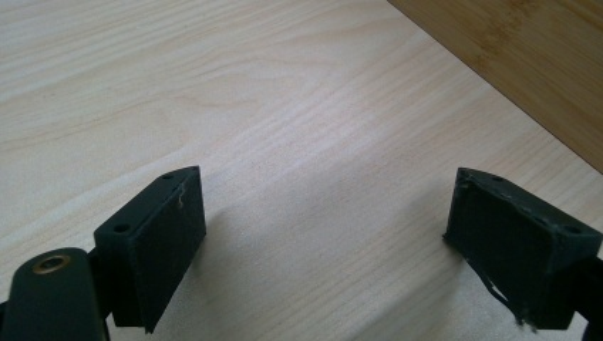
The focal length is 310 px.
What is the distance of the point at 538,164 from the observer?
111 millimetres

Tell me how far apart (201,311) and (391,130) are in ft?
0.296

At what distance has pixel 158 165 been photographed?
0.365ft

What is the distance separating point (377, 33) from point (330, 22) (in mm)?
23

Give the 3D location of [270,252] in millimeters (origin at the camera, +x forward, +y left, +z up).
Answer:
(97, 10, -26)

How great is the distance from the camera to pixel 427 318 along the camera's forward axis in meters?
0.088

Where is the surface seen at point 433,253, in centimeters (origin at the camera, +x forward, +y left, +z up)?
(9.6, -4.1, -2.6)

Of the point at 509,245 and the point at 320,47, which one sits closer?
the point at 509,245

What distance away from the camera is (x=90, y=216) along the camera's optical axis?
10.2cm

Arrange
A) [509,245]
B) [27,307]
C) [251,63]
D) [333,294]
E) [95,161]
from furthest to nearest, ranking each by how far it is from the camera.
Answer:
[251,63]
[95,161]
[333,294]
[509,245]
[27,307]

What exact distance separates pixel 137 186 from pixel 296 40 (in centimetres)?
9.3

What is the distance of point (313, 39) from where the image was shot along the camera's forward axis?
0.469 ft

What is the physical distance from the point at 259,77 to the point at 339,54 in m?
0.037

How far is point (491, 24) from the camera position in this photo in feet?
0.384

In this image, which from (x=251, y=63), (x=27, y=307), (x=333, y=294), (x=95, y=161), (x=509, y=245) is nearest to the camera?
(x=27, y=307)

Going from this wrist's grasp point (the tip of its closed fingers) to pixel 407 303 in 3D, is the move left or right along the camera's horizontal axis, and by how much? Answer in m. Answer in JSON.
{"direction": "right", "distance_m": 0.021}

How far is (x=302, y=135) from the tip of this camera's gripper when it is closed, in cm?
2.3

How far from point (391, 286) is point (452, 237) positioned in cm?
2.4

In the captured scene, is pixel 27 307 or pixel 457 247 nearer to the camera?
pixel 27 307

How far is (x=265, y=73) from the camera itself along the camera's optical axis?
0.437ft

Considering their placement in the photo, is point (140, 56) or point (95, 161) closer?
point (95, 161)

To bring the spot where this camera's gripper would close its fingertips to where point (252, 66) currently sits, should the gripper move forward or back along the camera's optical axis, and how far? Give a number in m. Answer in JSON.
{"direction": "forward", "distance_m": 0.021}

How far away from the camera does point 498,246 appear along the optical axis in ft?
0.238

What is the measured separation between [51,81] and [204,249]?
0.342 ft

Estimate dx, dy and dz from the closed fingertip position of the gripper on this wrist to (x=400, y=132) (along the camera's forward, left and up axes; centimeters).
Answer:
(0.4, -2.8, 2.2)

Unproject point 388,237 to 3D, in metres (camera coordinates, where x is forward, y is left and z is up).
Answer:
(0.099, -0.028, -0.022)

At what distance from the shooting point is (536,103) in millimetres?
116
